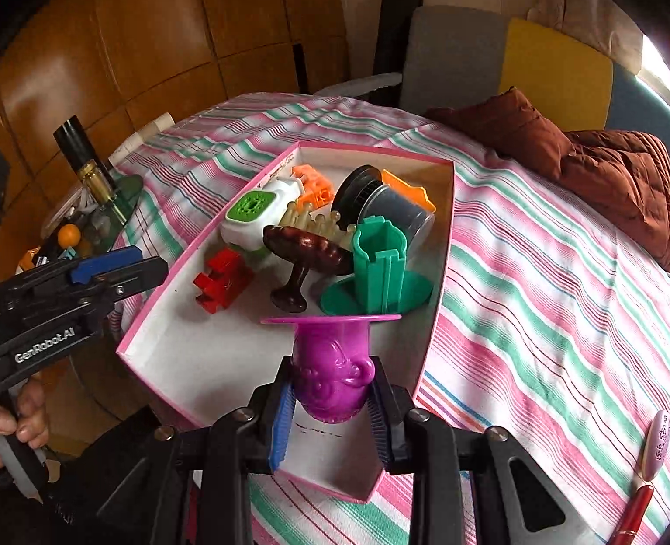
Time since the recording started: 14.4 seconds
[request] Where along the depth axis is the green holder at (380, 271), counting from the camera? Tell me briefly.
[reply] Depth: 13.9 centimetres.
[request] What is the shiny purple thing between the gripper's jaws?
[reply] A purple cup with a face
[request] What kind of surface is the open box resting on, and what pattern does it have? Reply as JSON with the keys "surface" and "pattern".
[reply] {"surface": "cloth-covered surface", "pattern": "stripes"}
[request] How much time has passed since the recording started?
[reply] 14.4 seconds have passed since the recording started.
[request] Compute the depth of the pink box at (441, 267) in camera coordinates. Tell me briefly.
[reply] 16.8 centimetres.
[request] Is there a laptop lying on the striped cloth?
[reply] No, there is no laptop on the striped cloth.
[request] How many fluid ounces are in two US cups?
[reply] Two US cups hold 16 US fluid ounces.
